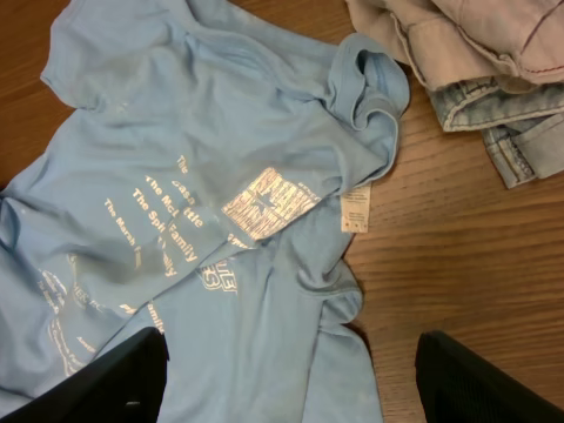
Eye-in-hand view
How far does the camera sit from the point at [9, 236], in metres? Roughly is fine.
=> It's about 0.40m away.
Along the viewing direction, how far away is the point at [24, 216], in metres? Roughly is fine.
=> Around 0.39m.
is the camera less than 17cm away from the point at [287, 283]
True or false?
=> False
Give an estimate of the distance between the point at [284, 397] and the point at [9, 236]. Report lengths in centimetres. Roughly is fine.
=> 32cm
